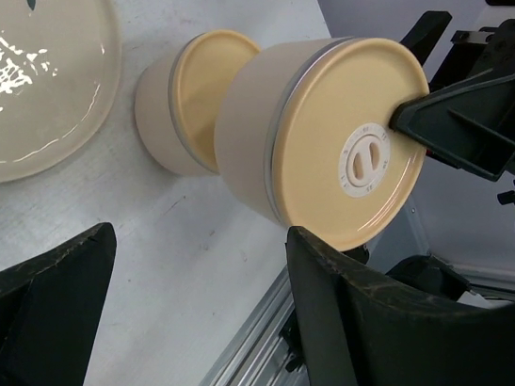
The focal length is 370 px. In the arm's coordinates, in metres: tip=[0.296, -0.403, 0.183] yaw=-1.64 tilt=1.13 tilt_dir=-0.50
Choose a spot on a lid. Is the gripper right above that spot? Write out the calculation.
Lid: at (212, 60)
Spot straight below the gripper: (57, 226)
Error right in the picture ≈ 0.084 m
Error up in the picture ≈ 0.127 m
Picture right, in the arm's axes = (cos(yaw), sin(yaw)) = (cos(-1.64), sin(-1.64)) = (-0.069, -0.998)
Picture up, in the arm's axes = (-sin(yaw), cos(yaw)) = (0.998, -0.069)
Move = error right × picture right + error up × picture up = 0.084 × (-0.069, -0.998) + 0.127 × (0.998, -0.069) = (0.121, -0.093) m
New position = tip + move = (0.296, -0.403) + (0.121, -0.093) = (0.417, -0.496) m
Distance to move = √(0.121² + (-0.093)²) = 0.153 m
Lined up (within 0.02 m)? 0.153 ≥ 0.02, so no
